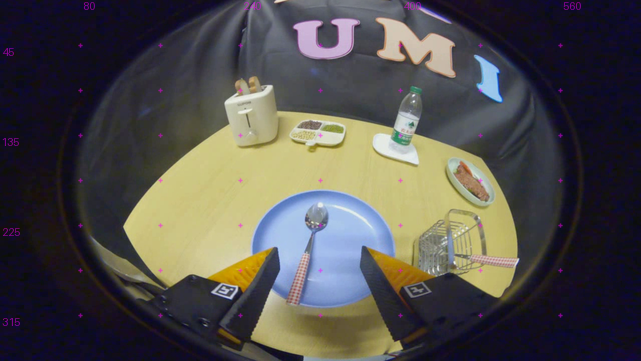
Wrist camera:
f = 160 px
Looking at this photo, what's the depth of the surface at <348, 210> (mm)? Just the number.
279
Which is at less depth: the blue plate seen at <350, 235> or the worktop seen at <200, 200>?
blue plate
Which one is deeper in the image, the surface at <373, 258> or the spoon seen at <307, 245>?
spoon seen at <307, 245>
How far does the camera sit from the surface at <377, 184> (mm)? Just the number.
342
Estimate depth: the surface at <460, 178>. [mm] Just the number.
332
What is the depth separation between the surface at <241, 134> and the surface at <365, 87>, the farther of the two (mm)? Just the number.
136
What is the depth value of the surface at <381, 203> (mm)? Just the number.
306
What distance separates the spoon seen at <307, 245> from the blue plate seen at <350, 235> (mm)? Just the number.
72
